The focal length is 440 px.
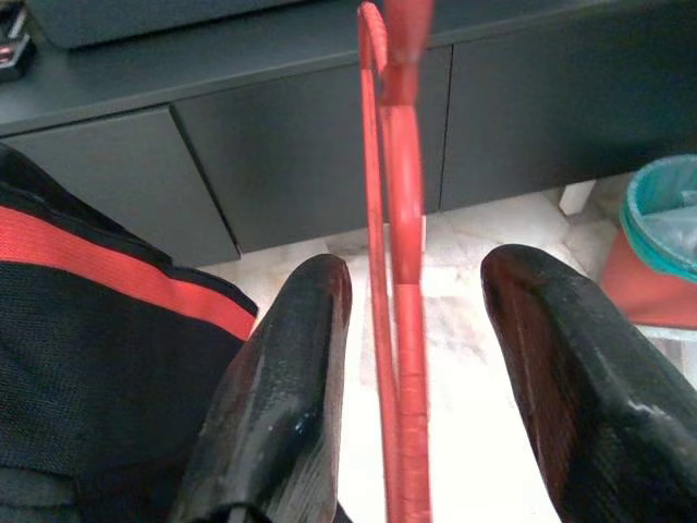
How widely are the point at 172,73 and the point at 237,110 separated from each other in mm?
95

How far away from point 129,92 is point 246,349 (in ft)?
1.97

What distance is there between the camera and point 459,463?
775 mm

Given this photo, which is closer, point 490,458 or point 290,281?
point 290,281

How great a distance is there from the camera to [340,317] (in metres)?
0.07

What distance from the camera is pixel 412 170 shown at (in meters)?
0.07

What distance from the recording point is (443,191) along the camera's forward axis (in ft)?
2.56

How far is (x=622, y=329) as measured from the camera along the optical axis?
0.06 meters

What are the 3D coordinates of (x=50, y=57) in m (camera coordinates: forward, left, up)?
(0.644, 0.441, 0.299)

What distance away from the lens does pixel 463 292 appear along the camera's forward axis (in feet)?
3.23

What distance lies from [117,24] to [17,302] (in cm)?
65.9

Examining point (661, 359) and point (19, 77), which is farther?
point (19, 77)

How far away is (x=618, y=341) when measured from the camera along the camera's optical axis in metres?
0.06

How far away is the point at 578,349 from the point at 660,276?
32.84 inches

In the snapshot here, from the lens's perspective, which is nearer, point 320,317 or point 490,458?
point 320,317

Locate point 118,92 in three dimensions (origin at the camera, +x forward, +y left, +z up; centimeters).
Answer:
(55.8, 29.6, 21.4)

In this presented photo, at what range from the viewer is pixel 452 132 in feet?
2.22
